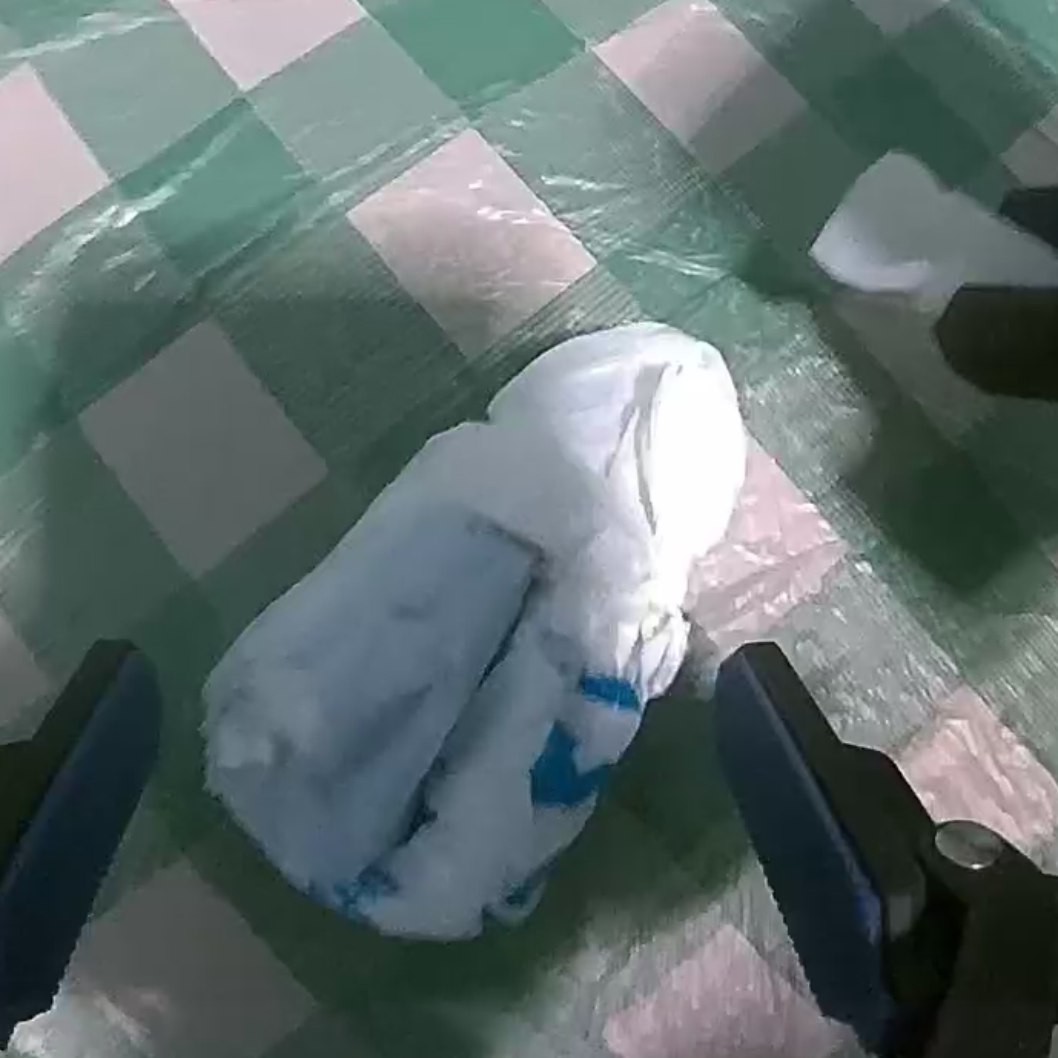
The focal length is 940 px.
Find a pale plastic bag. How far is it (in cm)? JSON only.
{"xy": [416, 730], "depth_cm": 10.5}
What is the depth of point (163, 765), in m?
0.141
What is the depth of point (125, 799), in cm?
10.1
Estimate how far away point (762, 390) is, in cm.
16.1
